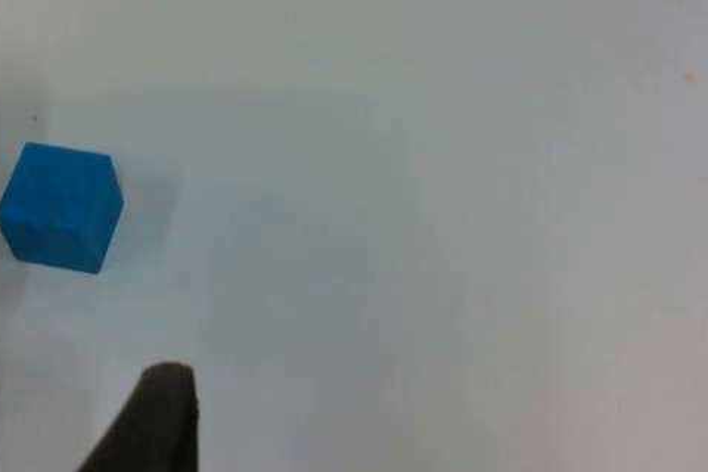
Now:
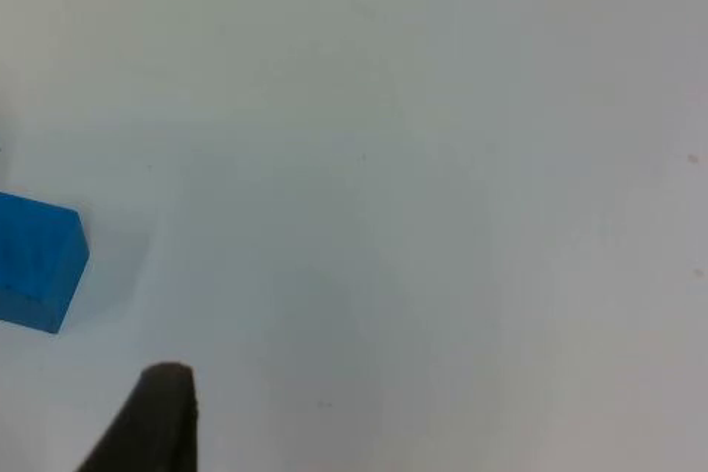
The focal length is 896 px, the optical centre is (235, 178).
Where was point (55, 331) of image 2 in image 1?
[96, 271]
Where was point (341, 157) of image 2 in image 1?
[353, 101]
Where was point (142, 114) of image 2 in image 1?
[164, 77]
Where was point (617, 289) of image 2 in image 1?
[623, 199]
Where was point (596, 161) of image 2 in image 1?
[596, 86]
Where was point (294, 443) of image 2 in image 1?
[325, 354]
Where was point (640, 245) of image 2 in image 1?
[644, 158]
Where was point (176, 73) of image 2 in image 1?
[193, 38]
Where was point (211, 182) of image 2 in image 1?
[232, 131]
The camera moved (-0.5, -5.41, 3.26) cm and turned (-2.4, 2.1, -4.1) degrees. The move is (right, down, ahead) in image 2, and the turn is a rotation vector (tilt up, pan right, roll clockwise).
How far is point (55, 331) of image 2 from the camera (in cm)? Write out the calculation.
Match in image 1: (96, 271)
Lens distortion: small
Without the rotation = (96, 271) rotated by (2.4, -2.1, 4.1) degrees = (58, 222)
Shift in y = 222 - 331 = -109 px
Pixels from centre = 222 - 178 = 44 px
Depth = (focal length · move down - pixels from centre · move ahead) / shift = (896 · (-5.41) - 44 · 3.26) / (-109) = (-4847.36 - 143.44) / (-109) = -4990.8 / (-109) = 45.8 cm
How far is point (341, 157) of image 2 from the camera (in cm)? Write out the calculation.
Match in image 1: (353, 101)
Lens distortion: small
Without the rotation = (353, 101) rotated by (2.4, -2.1, 4.1) degrees = (327, 71)
Shift in y = 71 - 157 = -86 px
Pixels from centre = 71 - 178 = -107 px
Depth = (focal length · move down - pixels from centre · move ahead) / shift = (896 · (-5.41) - (-107) · 3.26) / (-86) = (-4847.36 - (-348.82)) / (-86) = -4498.54 / (-86) = 52.3 cm
